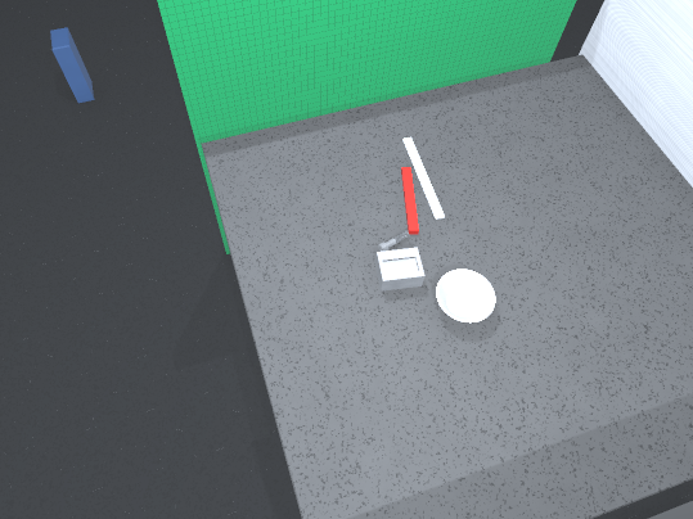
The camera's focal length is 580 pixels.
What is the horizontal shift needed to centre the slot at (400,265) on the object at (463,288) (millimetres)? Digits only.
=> 118
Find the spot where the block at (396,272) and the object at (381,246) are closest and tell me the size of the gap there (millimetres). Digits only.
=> 13
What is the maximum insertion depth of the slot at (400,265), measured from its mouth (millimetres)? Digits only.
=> 4
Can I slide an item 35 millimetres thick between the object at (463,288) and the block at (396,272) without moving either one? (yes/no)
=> no
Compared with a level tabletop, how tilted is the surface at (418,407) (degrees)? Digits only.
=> 0
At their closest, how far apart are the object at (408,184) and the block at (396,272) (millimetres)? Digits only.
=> 50
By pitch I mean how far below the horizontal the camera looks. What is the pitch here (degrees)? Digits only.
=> 61
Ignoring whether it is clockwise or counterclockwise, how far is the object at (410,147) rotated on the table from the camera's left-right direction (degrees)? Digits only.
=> 75
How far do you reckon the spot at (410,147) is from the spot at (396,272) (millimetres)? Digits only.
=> 312
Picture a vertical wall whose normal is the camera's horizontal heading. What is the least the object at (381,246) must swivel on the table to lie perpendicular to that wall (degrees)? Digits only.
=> 50
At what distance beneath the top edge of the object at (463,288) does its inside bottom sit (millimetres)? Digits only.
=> 28
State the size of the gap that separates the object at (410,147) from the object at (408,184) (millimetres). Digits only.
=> 10
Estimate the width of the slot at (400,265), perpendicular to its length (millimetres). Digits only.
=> 29
